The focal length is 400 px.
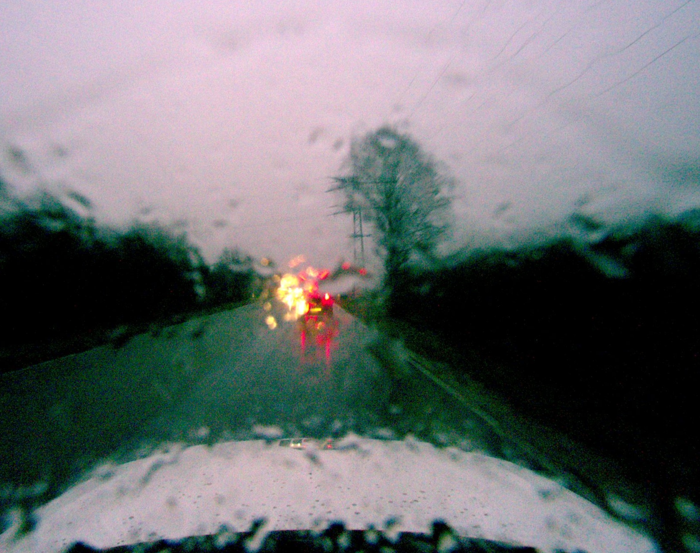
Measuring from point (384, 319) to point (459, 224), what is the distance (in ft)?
34.9

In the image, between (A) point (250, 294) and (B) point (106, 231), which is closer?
(B) point (106, 231)

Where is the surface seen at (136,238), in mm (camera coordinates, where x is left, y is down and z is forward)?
(12454, -2173, 22164)

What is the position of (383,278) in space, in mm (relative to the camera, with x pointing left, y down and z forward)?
(-2158, 138, 27120)

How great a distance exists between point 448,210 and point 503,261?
1550 cm

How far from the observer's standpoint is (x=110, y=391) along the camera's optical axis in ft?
18.6

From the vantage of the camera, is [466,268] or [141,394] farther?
[466,268]

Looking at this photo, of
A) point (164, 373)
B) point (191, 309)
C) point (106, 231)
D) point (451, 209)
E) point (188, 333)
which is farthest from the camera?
point (191, 309)

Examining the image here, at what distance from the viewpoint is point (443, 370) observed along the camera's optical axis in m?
7.50

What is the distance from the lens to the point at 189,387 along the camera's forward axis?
20.1 feet

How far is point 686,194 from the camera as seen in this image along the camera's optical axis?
568 centimetres

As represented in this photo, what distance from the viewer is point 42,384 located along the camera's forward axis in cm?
617

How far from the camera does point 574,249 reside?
8081 mm

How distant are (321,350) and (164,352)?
8.99 metres

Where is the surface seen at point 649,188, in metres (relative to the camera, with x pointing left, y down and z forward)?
(-4.33, -1.25, 6.42)

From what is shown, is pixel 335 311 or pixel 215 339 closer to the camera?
pixel 215 339

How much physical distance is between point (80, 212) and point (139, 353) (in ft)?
42.0

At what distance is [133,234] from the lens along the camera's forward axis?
21952mm

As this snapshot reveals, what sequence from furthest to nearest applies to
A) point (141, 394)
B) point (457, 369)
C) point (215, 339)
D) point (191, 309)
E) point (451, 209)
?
point (191, 309)
point (451, 209)
point (215, 339)
point (457, 369)
point (141, 394)

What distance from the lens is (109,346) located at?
33.8 feet

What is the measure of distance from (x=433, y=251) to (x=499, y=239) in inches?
480

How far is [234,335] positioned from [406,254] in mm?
16002

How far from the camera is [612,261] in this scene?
24.2 feet
